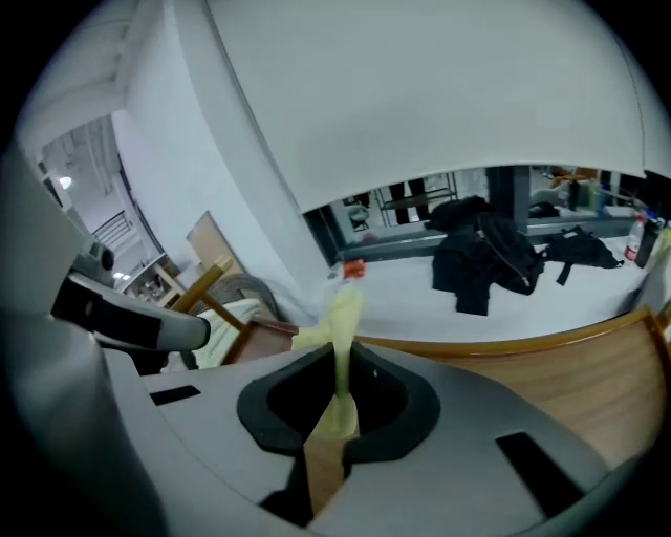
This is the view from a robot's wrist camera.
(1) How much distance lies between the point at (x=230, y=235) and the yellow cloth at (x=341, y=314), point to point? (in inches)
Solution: 31.5 inches
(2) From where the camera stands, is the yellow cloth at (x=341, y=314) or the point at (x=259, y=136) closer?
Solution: the yellow cloth at (x=341, y=314)
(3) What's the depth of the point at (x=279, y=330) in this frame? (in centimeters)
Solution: 25.0 centimeters
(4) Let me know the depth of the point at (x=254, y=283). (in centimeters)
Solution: 69.7 centimeters
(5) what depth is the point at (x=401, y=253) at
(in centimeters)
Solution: 73.7 centimeters
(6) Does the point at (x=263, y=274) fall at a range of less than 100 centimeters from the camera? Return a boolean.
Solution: true
